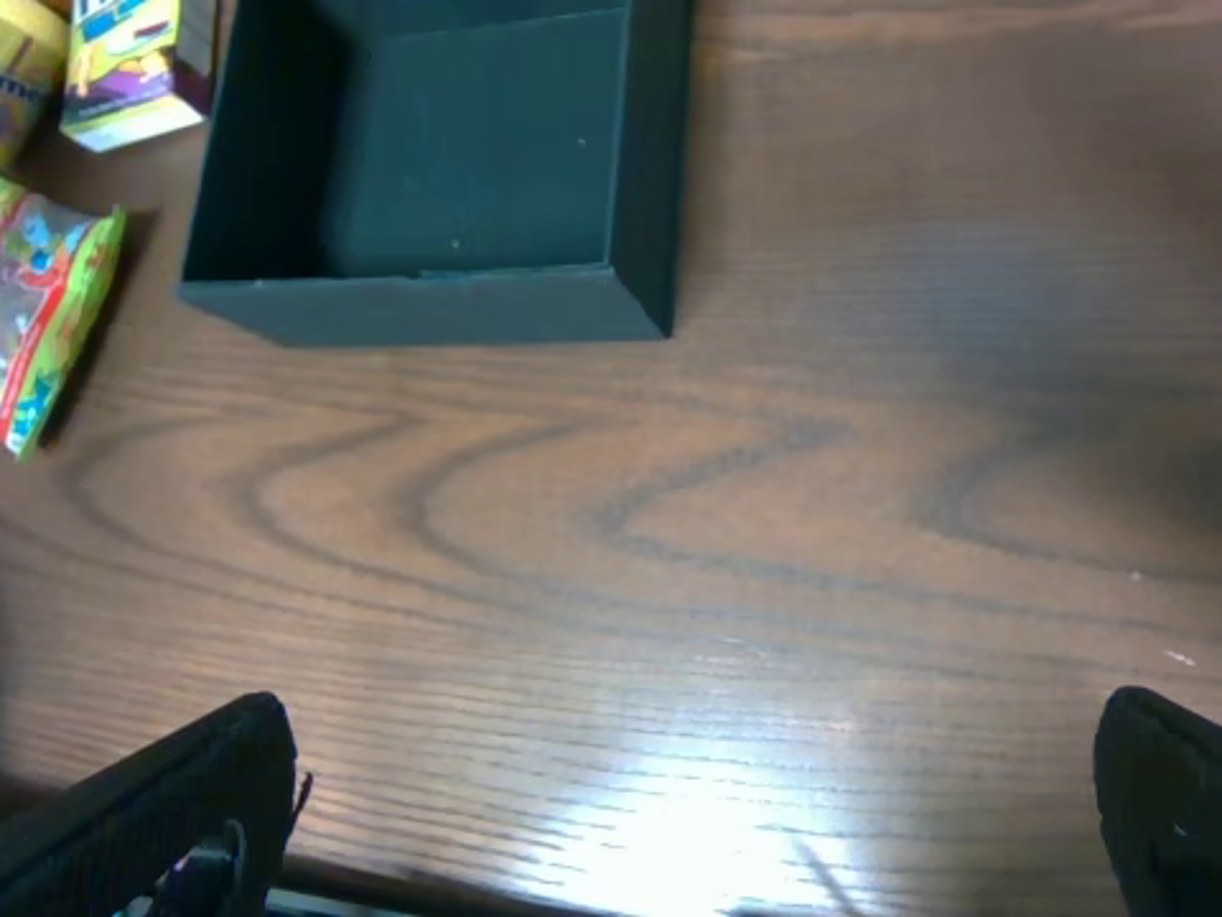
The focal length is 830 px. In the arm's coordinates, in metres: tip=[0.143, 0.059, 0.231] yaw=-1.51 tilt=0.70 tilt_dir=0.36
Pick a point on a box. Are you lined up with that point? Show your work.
Box: at (439, 194)
Going straight down, the gripper lands at: (834, 684)
Offset right in the picture ≈ -0.187 m
Offset up in the picture ≈ 0.237 m
Picture right, in the arm's axes = (cos(yaw), sin(yaw)) = (cos(-1.51), sin(-1.51)) = (0.061, -0.998)
Picture up, in the arm's axes = (-sin(yaw), cos(yaw)) = (0.998, 0.061)
Move = offset right · picture right + offset up · picture up = -0.187 · (0.061, -0.998) + 0.237 · (0.998, 0.061) = (0.225, 0.201) m
Goal = tip + move = (0.143, 0.059) + (0.225, 0.201) = (0.368, 0.260) m
Length of the move = √(0.225² + 0.201²) = 0.302 m
Lined up (within 0.02 m)? 0.302 ≥ 0.02, so no
